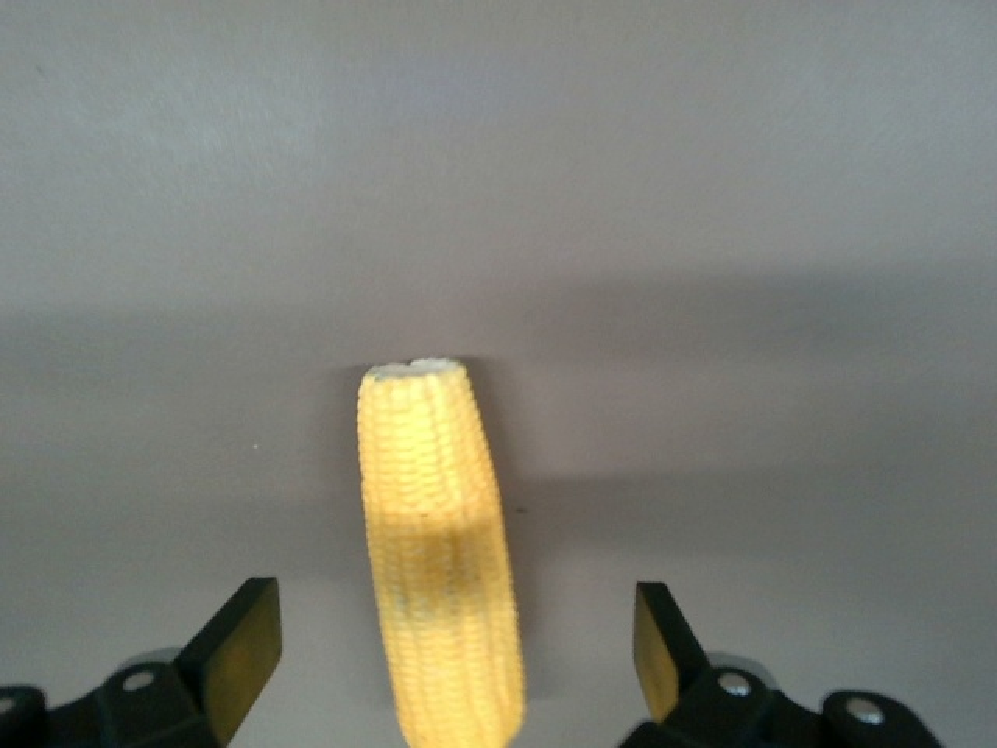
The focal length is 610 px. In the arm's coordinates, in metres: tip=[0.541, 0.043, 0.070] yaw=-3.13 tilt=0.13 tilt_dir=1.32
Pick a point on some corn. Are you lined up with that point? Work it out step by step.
Corn: pixel (435, 546)
Spot straight below the gripper: (472, 532)
Gap right in the image ≈ -0.012 m
Gap up in the image ≈ -0.003 m
Image right, in the arm's axes = (cos(yaw), sin(yaw)) = (cos(-3.13), sin(-3.13)) = (-1.000, -0.012)
Image up, in the arm's axes = (-sin(yaw), cos(yaw)) = (0.012, -1.000)
Move = gap right × image right + gap up × image up = -0.012 × (-1.000, -0.012) + (-0.003) × (0.012, -1.000) = (0.012, 0.003) m
New position = tip + move = (0.541, 0.043) + (0.012, 0.003) = (0.553, 0.046) m
Distance to move = √(0.012² + 0.003²) = 0.012 m
Lined up (within 0.02 m)? 0.012 < 0.02, so yes
